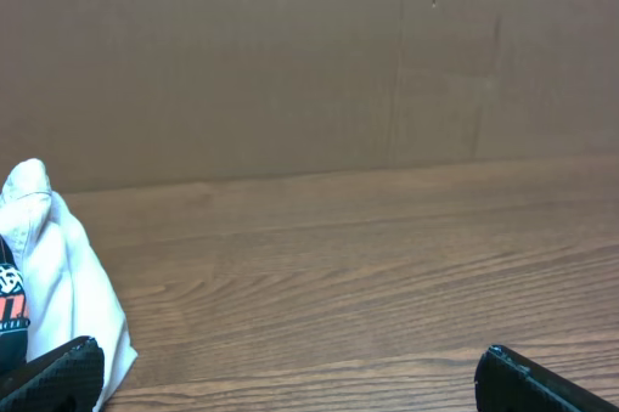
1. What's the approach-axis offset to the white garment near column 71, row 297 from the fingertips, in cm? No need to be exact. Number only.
18
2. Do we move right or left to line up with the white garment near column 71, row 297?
left
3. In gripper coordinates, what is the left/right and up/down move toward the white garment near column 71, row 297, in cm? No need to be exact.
left 17 / down 12
